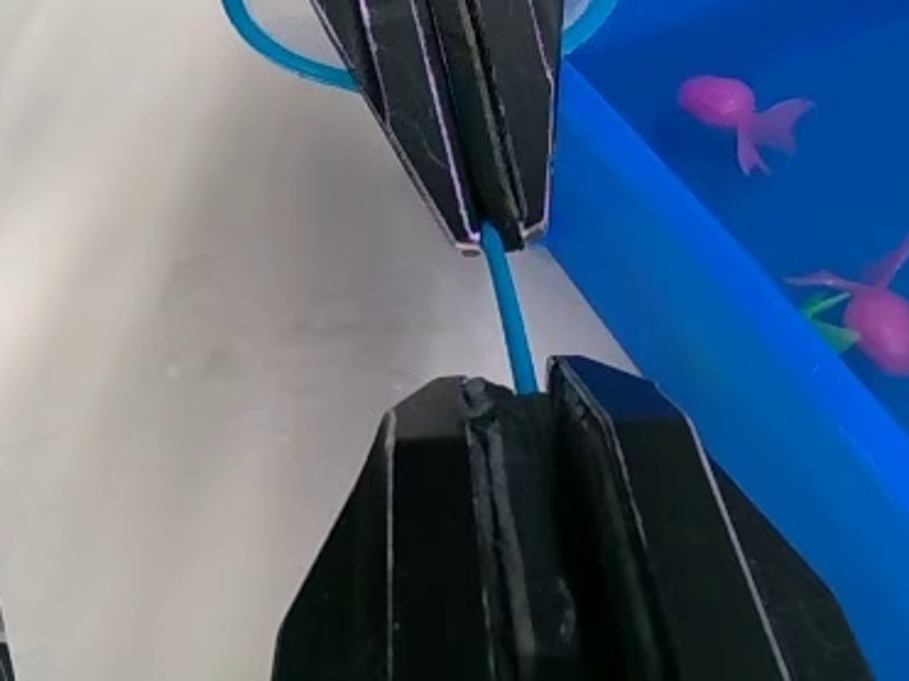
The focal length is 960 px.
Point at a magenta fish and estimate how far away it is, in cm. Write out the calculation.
Pixel: (721, 104)
Opposite edges: (684, 109), (794, 142)
Apparent span = √((794 − 684)² + (142 − 109)²) = 115 px
Physical span ≈ 3.4 cm
Distance from the camera = focal length × physical span / apparent span = 960 × 3.4 / 115 = 28.4 cm
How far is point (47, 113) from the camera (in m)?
0.369
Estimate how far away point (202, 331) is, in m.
0.297
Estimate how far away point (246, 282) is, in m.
0.306
